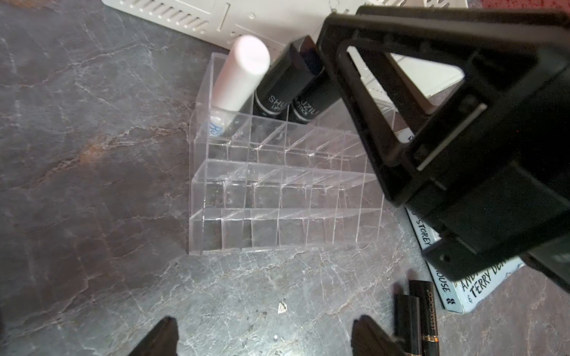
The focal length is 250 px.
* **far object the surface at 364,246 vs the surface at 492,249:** The surface at 364,246.
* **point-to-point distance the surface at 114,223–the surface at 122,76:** 0.096 m.
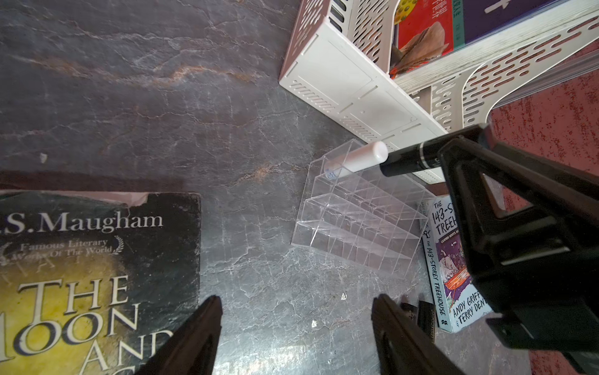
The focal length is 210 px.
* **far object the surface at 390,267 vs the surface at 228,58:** The surface at 390,267.
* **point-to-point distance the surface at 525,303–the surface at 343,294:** 0.169 m.
